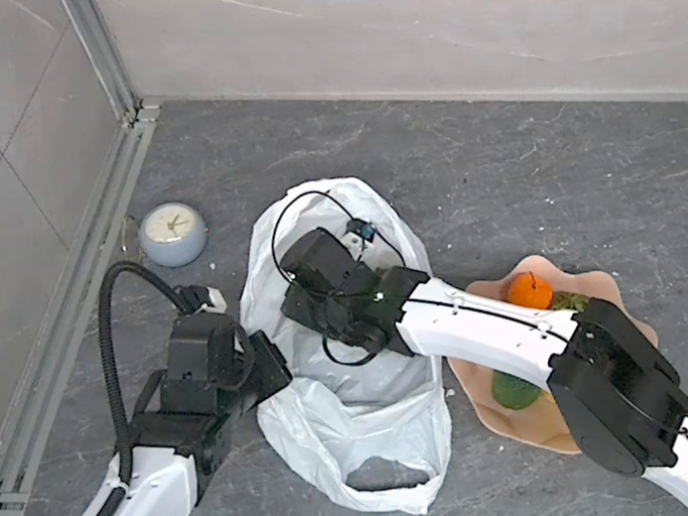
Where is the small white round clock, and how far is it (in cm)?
(172, 234), 100.9 cm
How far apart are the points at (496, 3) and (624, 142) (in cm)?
30.2
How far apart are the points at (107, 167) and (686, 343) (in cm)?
93.3
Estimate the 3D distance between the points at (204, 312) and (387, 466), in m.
0.30
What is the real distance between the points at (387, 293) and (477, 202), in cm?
38.2
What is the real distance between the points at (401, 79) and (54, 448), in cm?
71.7
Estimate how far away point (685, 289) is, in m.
1.01
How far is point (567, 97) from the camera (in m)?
1.24
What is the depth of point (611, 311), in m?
0.62
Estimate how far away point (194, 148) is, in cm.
116.2
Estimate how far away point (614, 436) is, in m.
0.59
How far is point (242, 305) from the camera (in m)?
0.85
